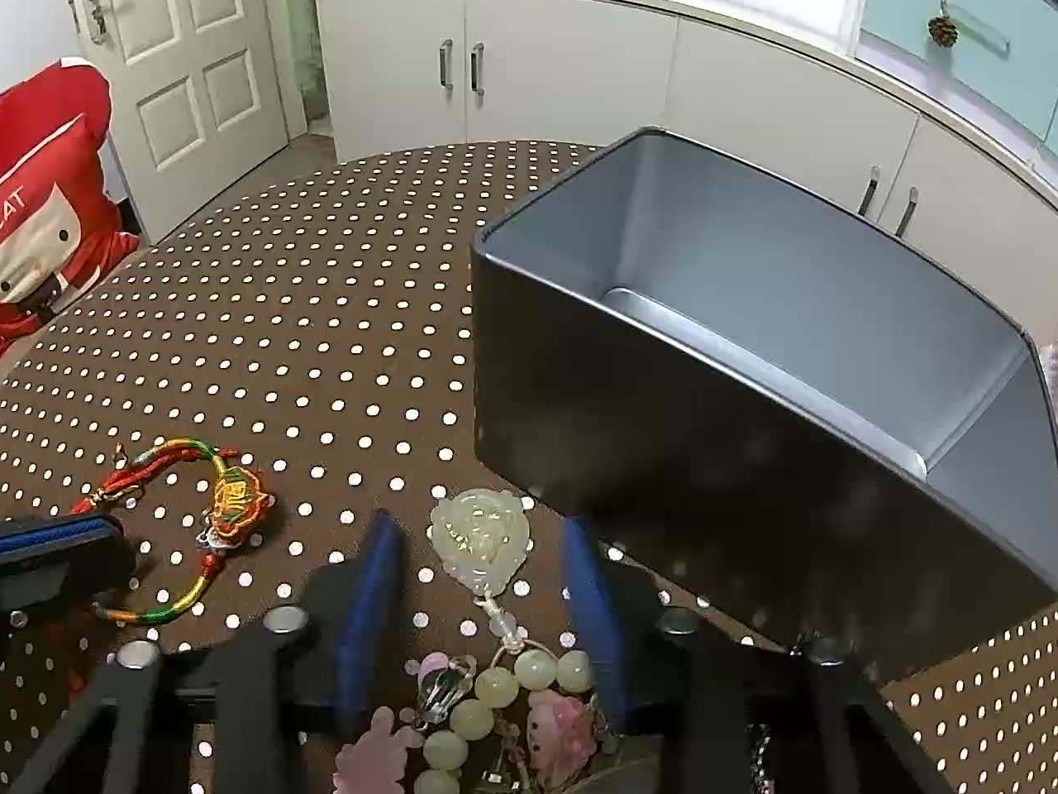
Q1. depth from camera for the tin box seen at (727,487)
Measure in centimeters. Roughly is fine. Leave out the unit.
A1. 8

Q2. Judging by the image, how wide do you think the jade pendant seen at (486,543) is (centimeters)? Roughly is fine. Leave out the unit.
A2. 3

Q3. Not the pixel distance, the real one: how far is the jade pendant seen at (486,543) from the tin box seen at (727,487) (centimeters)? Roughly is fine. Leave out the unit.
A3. 6

